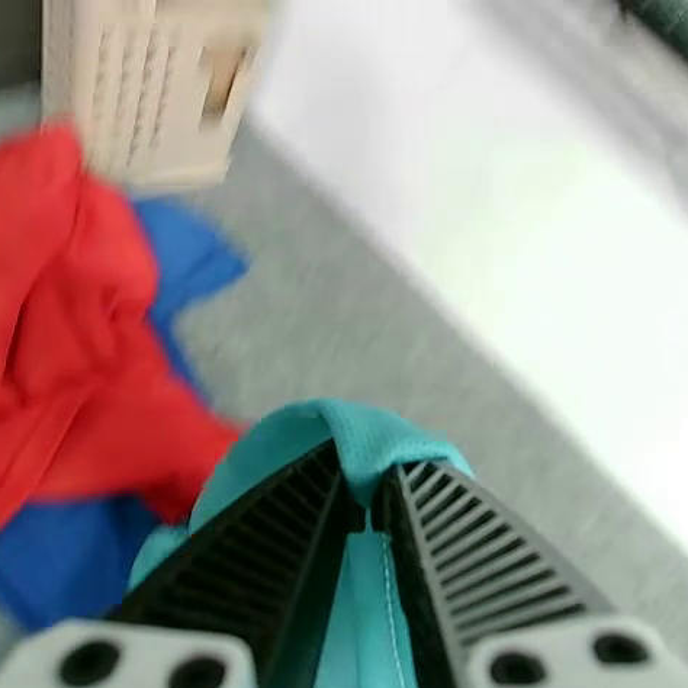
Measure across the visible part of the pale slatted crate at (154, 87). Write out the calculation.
Actual size ≈ 14.2 cm
Edges: (41, 95), (248, 95)
Apparent size = 248 - 41 = 207 px
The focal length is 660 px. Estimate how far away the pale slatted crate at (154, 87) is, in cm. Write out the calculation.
Distance = focal length · actual size / apparent size = 660 · 14.2 / 207 = 45.3 cm
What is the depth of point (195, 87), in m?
0.467
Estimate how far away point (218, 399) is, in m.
0.451
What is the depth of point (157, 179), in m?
0.519
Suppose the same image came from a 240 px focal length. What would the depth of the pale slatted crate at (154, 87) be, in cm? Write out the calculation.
Distance = focal length · actual size / apparent size = 240 · 14.2 / 207 = 16.5 cm
